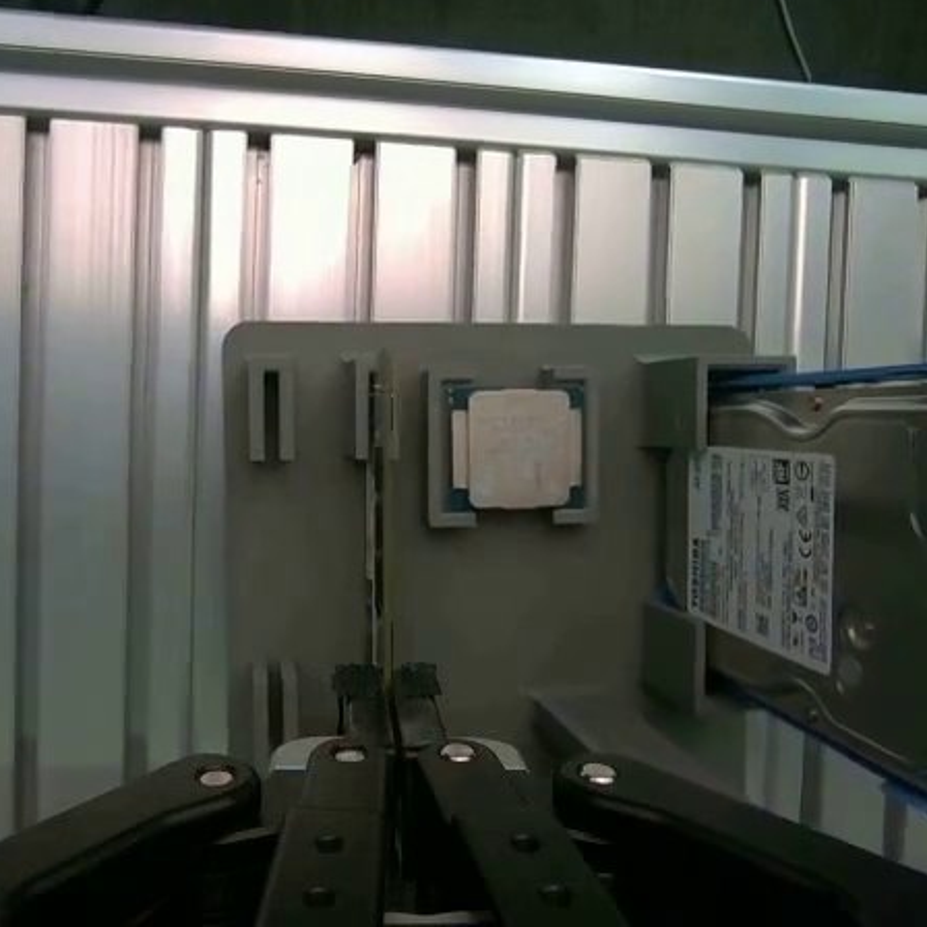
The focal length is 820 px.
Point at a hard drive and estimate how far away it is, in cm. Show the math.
Pixel: (841, 514)
Endpoints: (841, 390), (841, 745)
Size in pixels = 745 − 390 = 355 px
Physical size ≈ 9.8 cm
Distance = focal length × physical size / size in pixels = 820 × 9.8 / 355 = 22.6 cm
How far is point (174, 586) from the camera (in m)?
0.304
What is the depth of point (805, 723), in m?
0.238
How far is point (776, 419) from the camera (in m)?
0.248
